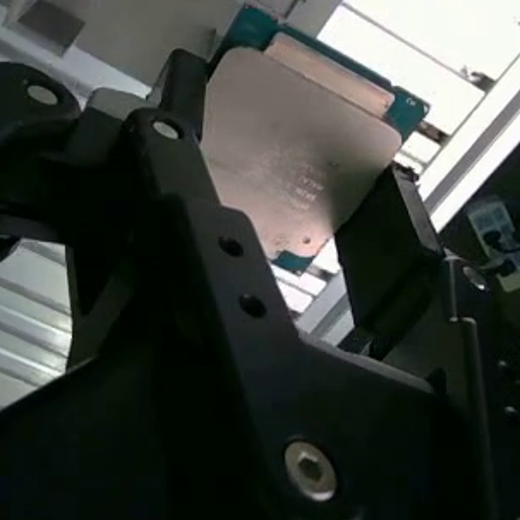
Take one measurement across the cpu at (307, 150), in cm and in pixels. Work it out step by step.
True span ≈ 4.3 cm
Opposite edges: (208, 74), (364, 194)
Apparent span = sqrt((364 - 208)^2 + (194 - 74)^2) = 197 px
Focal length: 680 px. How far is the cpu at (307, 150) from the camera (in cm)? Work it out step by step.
Depth = focal length * true span / apparent span = 680 * 4.3 / 197 = 14.8 cm
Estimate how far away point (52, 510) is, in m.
0.056
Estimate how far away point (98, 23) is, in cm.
36.0
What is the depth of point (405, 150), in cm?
39.9
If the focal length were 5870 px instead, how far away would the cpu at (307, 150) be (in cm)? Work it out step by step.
Depth = focal length * true span / apparent span = 5870 * 4.3 / 197 = 128.1 cm
